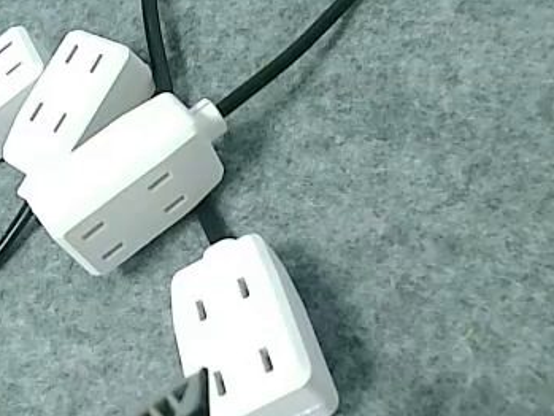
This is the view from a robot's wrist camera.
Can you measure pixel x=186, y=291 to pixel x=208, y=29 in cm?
Taking depth into account, pixel x=186, y=291 and pixel x=208, y=29 are 10.5 cm apart.

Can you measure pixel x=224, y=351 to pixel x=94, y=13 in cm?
Taking depth into account, pixel x=224, y=351 and pixel x=94, y=13 are 16.0 cm apart.

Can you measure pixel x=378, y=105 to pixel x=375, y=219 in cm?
Taking depth into account, pixel x=378, y=105 and pixel x=375, y=219 are 3.4 cm apart.

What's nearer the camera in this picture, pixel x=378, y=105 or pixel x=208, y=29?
Looking at pixel x=378, y=105 and pixel x=208, y=29, the camera sits closer to pixel x=378, y=105.

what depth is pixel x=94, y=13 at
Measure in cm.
The camera sees pixel x=94, y=13 at a depth of 26.6 cm.

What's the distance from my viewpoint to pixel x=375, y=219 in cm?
The depth of pixel x=375, y=219 is 18.0 cm.

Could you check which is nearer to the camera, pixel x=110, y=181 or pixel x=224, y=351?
Comparing pixel x=110, y=181 with pixel x=224, y=351, the nearer to the camera is pixel x=224, y=351.

